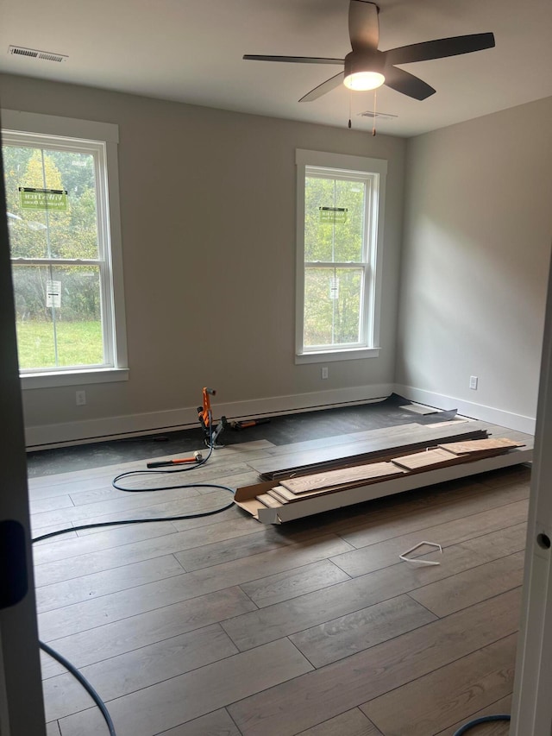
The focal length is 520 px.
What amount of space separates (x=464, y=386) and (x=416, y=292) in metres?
1.18

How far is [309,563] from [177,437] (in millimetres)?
2262

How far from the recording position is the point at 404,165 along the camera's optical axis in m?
5.72

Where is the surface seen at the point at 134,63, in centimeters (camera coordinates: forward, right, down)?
(361, -99, -212)

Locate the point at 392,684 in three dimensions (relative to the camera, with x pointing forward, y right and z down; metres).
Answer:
(1.79, 0.40, 1.09)

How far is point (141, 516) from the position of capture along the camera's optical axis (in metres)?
3.02

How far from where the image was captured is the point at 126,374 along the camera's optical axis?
4527mm

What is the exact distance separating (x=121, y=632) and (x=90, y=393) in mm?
2682

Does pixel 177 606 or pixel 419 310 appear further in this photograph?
pixel 419 310

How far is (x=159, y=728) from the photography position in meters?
1.61

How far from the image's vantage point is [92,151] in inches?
167

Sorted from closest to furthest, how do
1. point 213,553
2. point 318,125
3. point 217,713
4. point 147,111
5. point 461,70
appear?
point 217,713 < point 213,553 < point 461,70 < point 147,111 < point 318,125

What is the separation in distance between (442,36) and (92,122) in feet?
8.71

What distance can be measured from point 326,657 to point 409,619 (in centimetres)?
43

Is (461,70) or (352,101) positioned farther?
(352,101)

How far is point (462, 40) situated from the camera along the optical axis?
252 cm

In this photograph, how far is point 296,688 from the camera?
177 cm

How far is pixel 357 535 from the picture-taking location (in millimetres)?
2840

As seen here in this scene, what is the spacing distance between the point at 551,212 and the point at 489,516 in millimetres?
2693

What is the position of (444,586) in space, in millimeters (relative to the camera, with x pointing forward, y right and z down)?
(2365, 768, 994)

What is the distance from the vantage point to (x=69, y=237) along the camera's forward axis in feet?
13.9

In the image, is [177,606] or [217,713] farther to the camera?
[177,606]

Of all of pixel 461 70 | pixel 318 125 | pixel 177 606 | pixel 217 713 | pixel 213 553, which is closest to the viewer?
pixel 217 713
